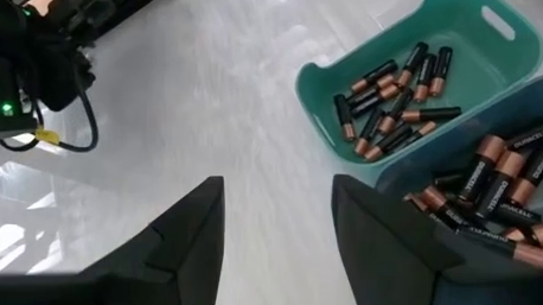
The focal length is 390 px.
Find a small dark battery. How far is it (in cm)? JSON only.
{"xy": [416, 56], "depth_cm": 32.3}
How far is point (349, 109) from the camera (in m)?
0.34
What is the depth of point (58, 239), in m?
0.44
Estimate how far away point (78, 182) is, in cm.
45.7
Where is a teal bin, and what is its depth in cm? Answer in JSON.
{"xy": [464, 19], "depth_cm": 30.2}
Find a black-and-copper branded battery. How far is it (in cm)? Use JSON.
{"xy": [490, 150], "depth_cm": 26.0}
